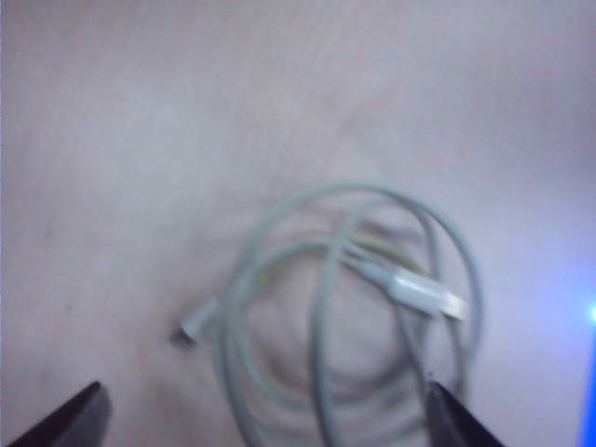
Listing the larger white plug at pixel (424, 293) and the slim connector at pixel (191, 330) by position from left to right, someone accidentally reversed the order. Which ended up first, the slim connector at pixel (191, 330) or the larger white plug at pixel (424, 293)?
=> the larger white plug
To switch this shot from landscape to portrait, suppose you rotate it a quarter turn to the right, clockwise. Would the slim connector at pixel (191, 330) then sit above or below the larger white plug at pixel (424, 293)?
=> above
